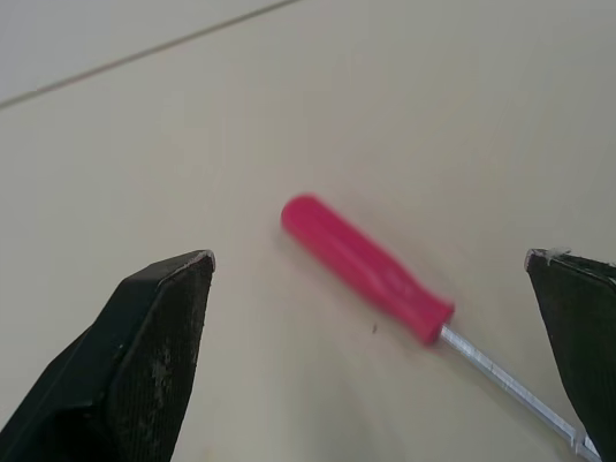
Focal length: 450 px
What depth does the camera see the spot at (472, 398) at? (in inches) About 6.7 inches
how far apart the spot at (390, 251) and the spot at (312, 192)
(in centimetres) About 5.3 centimetres
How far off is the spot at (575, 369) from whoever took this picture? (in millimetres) About 80 millimetres
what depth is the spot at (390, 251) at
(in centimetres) About 20.8 centimetres
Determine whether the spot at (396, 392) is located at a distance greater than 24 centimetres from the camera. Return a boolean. False
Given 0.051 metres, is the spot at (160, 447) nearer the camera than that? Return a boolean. False
